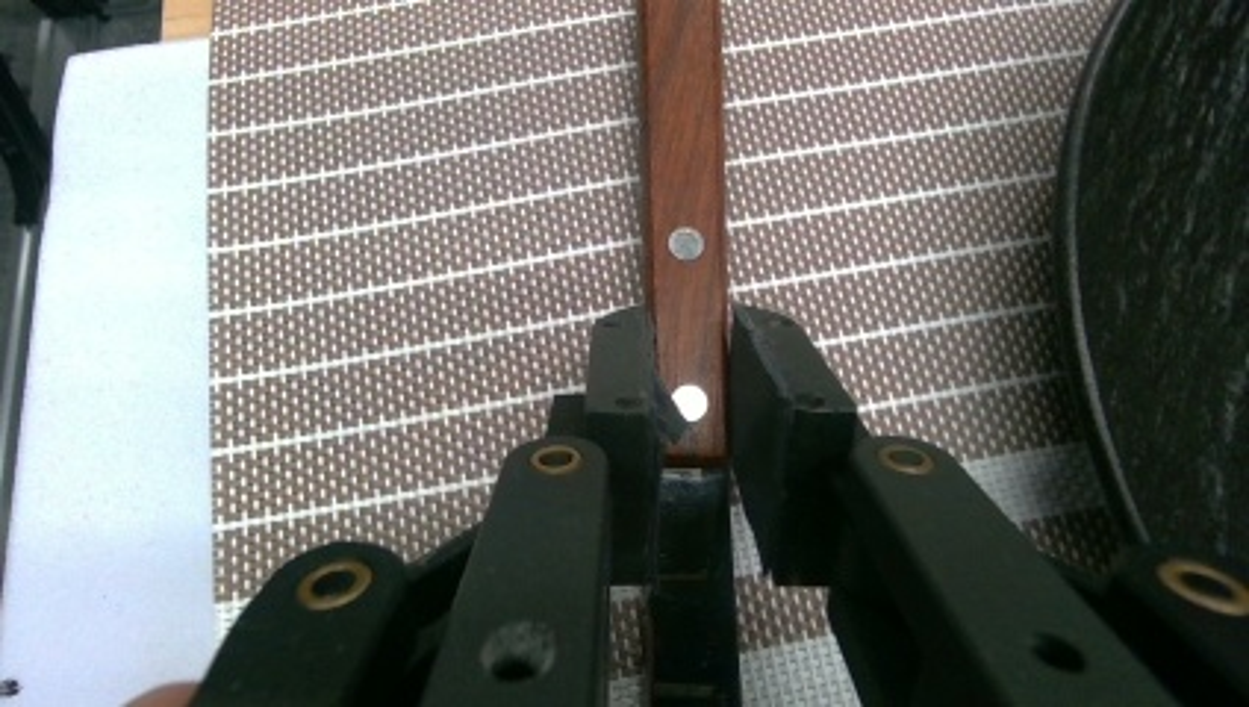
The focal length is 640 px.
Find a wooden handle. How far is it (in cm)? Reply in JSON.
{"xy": [681, 66], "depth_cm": 10.2}
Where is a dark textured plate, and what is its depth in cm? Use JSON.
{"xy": [1156, 151], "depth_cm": 10.3}
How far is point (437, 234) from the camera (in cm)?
12.1
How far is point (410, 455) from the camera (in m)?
0.11
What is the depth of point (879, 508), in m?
0.07
